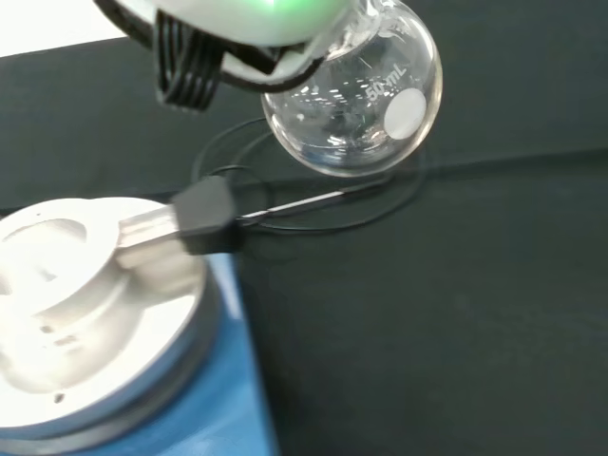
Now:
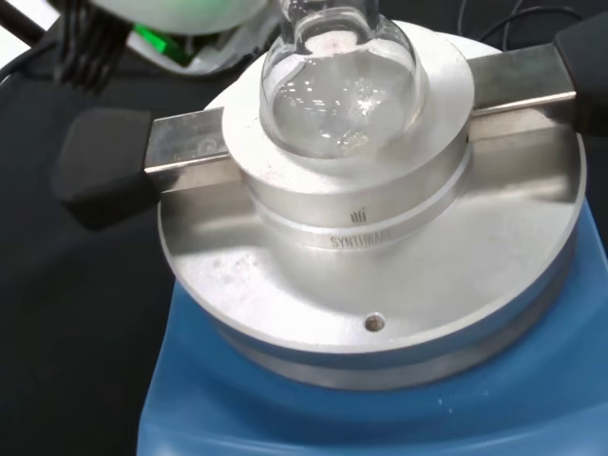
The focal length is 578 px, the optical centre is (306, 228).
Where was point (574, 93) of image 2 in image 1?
[178, 232]
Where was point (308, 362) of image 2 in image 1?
[21, 435]
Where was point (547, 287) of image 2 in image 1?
[185, 353]
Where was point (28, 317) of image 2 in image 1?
out of view
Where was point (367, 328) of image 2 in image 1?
[55, 401]
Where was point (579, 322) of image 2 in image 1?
[218, 374]
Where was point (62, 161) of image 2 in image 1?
out of view
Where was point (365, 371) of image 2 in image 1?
[64, 435]
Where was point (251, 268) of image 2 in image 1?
out of view
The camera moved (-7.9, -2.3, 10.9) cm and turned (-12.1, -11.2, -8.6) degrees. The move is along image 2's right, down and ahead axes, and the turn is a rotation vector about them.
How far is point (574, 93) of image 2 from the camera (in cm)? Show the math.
In image 1: (178, 232)
Lens distortion: small
Without the rotation = (178, 232) rotated by (12.1, 11.2, 8.6) degrees = (301, 99)
Disparity in x = 301 - 574 = -273 px
Pixels from centre = 301 - 306 = -5 px
Depth = (focal length * move right - pixels from centre * move ahead) / disparity = (578 * (-7.9) - (-5) * 10.9) / (-273) = (-4566.2 - (-54.5)) / (-273) = -4511.7 / (-273) = 16.5 cm
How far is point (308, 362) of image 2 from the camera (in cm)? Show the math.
In image 1: (21, 435)
Lens distortion: small
Without the rotation = (21, 435) rotated by (12.1, 11.2, 8.6) degrees = (144, 264)
Disparity in x = 144 - 308 = -164 px
Pixels from centre = 144 - 306 = -162 px
Depth = (focal length * move right - pixels from centre * move ahead) / disparity = (578 * (-7.9) - (-162) * 10.9) / (-164) = (-4566.2 - (-1765.8)) / (-164) = -2800.4 / (-164) = 17.1 cm
